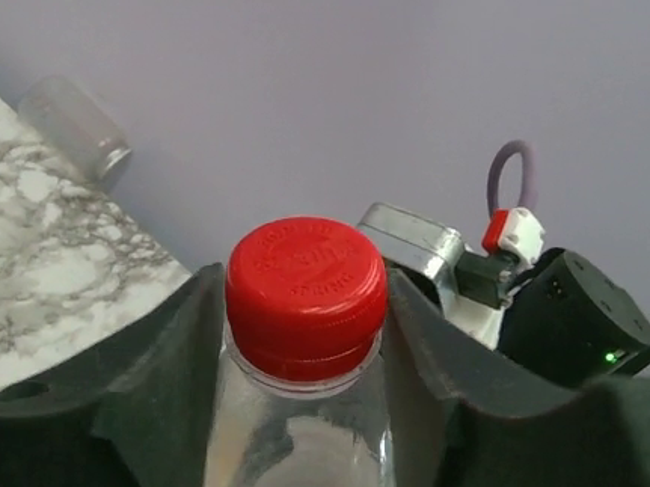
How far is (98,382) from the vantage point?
0.08m

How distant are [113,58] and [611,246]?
616 mm

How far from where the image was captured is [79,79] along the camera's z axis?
720 mm

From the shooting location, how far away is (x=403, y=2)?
59.7 centimetres

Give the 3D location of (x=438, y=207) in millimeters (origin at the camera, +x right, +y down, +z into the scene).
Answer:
(130, -42, 676)

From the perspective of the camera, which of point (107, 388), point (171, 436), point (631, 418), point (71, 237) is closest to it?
point (631, 418)

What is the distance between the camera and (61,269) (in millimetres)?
607

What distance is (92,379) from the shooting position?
3.21 inches

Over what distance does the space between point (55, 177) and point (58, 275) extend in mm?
146

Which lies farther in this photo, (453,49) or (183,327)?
(453,49)

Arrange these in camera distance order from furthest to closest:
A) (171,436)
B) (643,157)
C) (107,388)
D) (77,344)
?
1. (643,157)
2. (77,344)
3. (171,436)
4. (107,388)

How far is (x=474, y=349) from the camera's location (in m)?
0.09

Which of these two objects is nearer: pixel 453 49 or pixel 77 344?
pixel 77 344

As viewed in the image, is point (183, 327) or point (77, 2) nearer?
point (183, 327)

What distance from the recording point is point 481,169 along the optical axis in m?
0.65

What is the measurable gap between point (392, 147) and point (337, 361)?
54.9cm

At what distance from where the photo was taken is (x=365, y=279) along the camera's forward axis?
132 mm

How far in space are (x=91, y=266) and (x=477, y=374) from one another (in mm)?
617

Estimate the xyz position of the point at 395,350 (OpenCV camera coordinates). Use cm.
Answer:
(1.4, 2.1, 11.6)

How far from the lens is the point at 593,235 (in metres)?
0.65

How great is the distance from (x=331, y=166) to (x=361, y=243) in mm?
556

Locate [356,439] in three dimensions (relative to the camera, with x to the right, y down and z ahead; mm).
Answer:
(8, 51, 157)

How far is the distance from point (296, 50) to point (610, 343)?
0.49 metres
